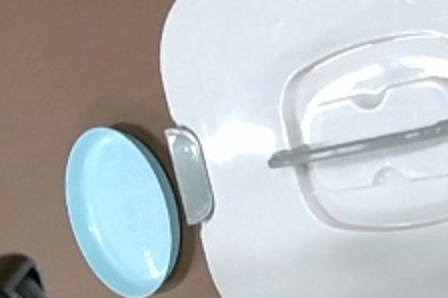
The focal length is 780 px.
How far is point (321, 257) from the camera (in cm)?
45.6
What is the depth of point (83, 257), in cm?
92.1
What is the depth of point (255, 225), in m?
0.486
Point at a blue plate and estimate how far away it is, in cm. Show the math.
Position in the image: (121, 203)
Edges: (95, 128), (150, 293)
Size in pixels = √((150 - 95)² + (293 - 128)²) = 174 px
Actual size ≈ 18.6 cm
Distance = focal length × actual size / size in pixels = 780 × 18.6 / 174 = 83.4 cm
